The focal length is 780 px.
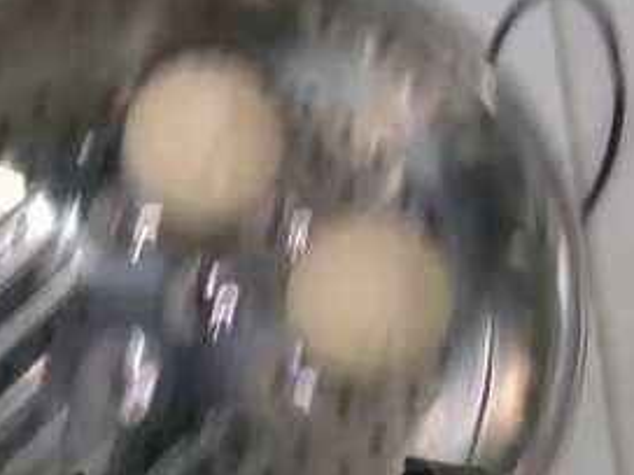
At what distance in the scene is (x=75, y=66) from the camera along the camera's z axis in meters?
0.365

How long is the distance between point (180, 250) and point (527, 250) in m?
0.148

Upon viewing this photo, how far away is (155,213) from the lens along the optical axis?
34.9 cm

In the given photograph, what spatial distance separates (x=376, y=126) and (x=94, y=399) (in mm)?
180

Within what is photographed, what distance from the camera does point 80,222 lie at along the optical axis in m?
0.345

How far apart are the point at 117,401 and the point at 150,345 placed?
0.029 meters

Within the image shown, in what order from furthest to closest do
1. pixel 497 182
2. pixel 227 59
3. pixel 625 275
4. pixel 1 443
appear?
pixel 625 275
pixel 227 59
pixel 497 182
pixel 1 443

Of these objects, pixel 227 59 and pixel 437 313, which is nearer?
pixel 437 313

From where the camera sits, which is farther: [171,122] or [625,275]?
[625,275]

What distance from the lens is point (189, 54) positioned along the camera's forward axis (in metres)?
0.376

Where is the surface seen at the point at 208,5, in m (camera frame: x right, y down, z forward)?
(-0.052, -0.107, 0.365)

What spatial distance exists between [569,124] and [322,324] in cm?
32.9

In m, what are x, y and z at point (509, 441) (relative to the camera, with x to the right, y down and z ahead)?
(0.073, 0.079, 0.305)

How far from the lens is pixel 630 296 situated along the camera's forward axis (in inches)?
21.55

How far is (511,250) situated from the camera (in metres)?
0.336

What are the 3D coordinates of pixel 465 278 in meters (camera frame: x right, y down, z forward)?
(0.064, 0.019, 0.353)

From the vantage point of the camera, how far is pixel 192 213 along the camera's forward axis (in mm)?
334

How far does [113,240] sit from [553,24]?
0.404 meters

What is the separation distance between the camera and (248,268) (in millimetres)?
353

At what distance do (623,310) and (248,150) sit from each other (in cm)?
32.9

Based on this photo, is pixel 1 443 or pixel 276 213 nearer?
pixel 1 443

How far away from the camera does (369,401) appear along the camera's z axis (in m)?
0.352

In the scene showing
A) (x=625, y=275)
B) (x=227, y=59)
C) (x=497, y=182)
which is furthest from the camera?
(x=625, y=275)
